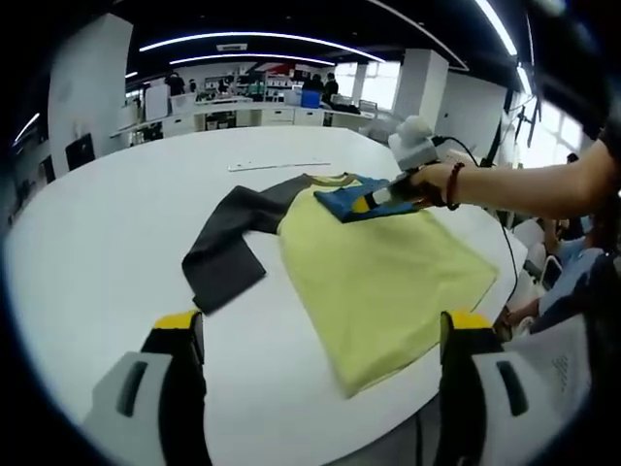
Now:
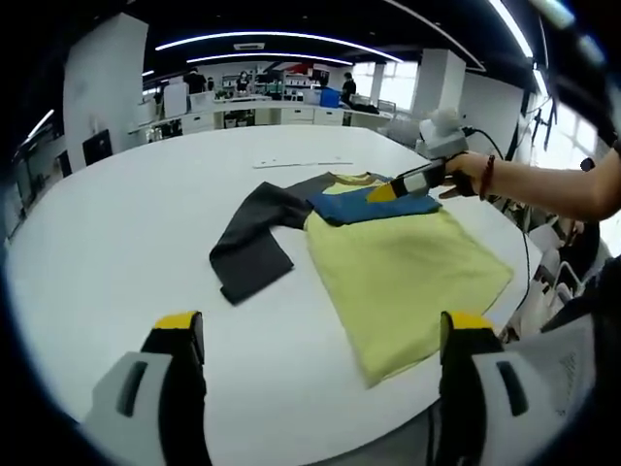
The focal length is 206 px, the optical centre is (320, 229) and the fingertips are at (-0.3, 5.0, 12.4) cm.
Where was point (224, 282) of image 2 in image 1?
[196, 292]
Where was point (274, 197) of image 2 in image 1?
[247, 201]
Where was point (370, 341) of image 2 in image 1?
[347, 349]
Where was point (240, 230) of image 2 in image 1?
[211, 237]
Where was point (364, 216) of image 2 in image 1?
[340, 218]
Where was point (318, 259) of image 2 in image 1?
[292, 265]
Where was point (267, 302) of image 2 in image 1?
[239, 311]
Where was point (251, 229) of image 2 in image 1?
[223, 236]
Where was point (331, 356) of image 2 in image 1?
[307, 366]
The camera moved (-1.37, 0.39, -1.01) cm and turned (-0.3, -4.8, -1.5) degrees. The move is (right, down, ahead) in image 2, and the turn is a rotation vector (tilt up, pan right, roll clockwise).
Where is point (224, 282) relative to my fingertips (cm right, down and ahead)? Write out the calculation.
In image 1: (196, 292)
Lens distortion: too large to triangulate
Estimated depth ≈ 22.3 cm
Right of the camera ≈ -11.6 cm
Down from the camera ≈ 6.5 cm
From the fingertips = (right, down, depth) − fingertips = (-11.6, 6.5, 22.3) − (-0.3, 5.0, 12.4) = (-11.3, 1.5, 9.9) cm
Between the fingers? no
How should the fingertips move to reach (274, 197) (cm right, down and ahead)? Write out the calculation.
In image 1: (247, 201)
Lens distortion: small
Without the rotation = (247, 201) rotated by (0.3, 4.8, 1.5) degrees = (267, 199)
Shift in x = 267 − 274 = -7 px, too small to triangulate
Estimated depth ≈ 35.8 cm
Right of the camera ≈ -8.2 cm
Down from the camera ≈ -5.6 cm
From the fingertips = (right, down, depth) − fingertips = (-8.2, -5.6, 35.8) − (-0.3, 5.0, 12.4) = (-7.9, -10.6, 23.4) cm
Between the fingers? no
